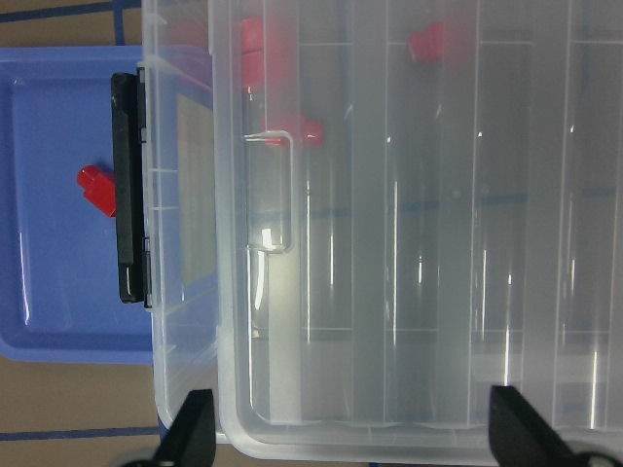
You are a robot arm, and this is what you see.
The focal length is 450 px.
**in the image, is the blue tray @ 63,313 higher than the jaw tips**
Yes.

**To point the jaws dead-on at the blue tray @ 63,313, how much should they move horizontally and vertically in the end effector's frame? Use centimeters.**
Left by 29.2 centimeters, down by 6.8 centimeters.

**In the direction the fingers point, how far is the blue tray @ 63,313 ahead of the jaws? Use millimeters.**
331 millimeters.

